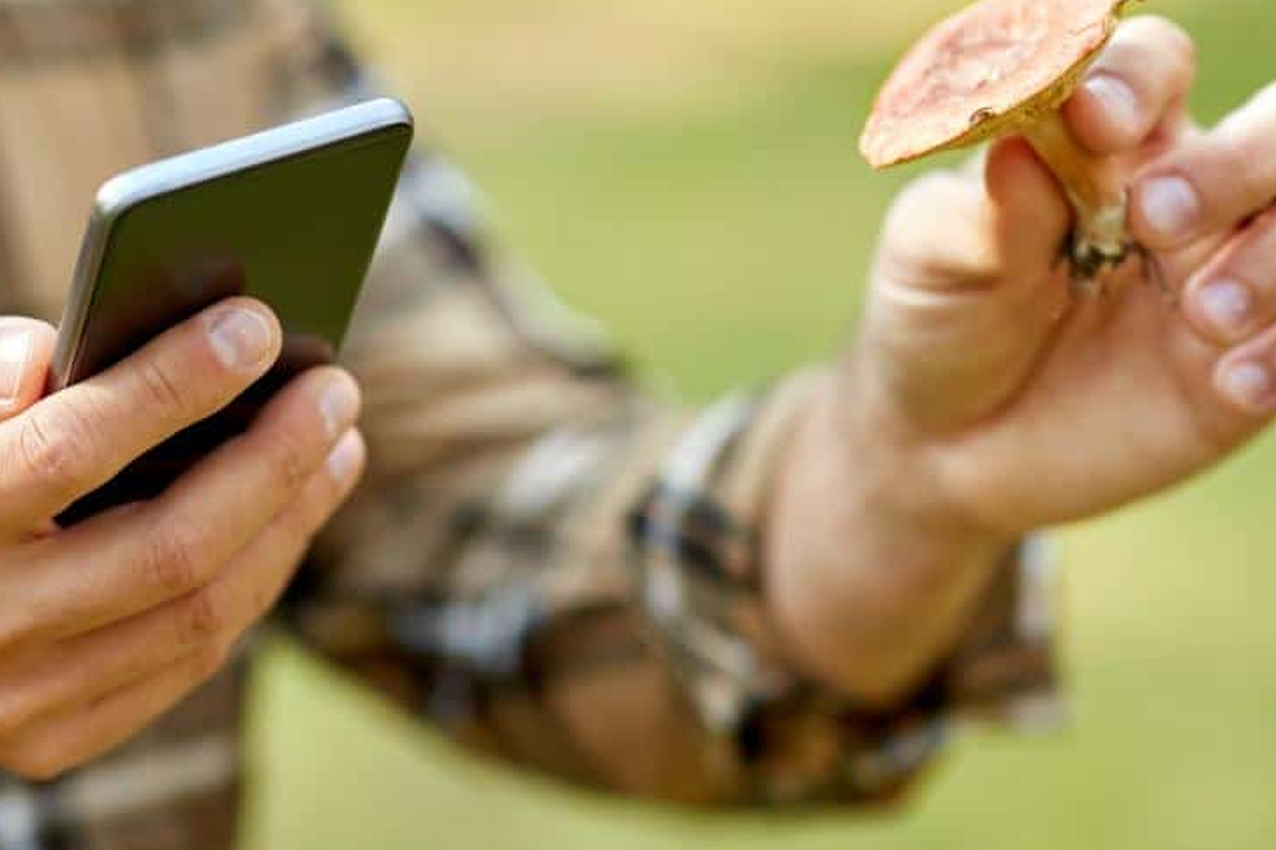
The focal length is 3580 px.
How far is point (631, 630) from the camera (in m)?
1.228
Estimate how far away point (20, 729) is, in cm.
94.0
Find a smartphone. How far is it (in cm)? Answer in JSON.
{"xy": [228, 251], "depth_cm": 89.3}
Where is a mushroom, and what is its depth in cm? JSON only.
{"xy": [1017, 90], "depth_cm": 90.0}
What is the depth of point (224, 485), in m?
0.921
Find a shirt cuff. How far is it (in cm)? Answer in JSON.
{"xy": [739, 646], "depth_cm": 117.1}
